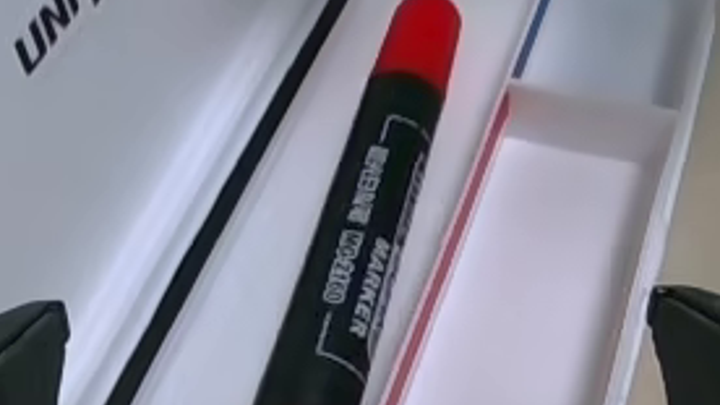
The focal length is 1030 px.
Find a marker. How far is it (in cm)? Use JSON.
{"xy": [309, 403], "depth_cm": 17.7}
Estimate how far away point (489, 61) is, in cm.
23.9
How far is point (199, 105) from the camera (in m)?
0.215
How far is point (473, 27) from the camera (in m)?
0.247
